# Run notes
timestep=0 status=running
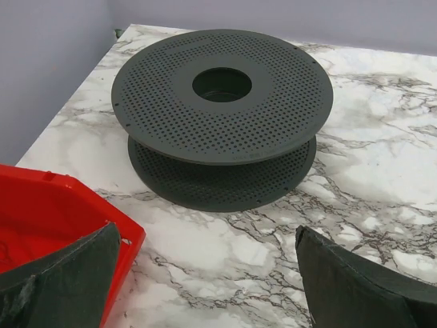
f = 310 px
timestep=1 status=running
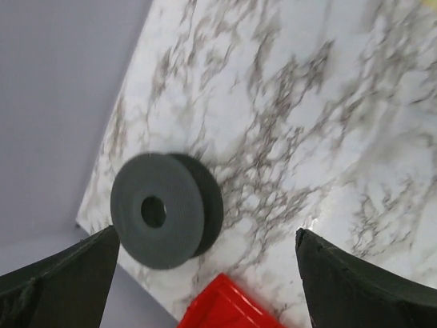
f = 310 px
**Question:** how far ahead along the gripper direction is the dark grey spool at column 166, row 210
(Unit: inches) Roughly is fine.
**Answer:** 9 in

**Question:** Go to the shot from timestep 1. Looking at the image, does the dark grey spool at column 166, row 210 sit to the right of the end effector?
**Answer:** no

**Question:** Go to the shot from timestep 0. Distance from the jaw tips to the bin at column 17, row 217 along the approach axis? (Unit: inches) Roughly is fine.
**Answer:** 3 in

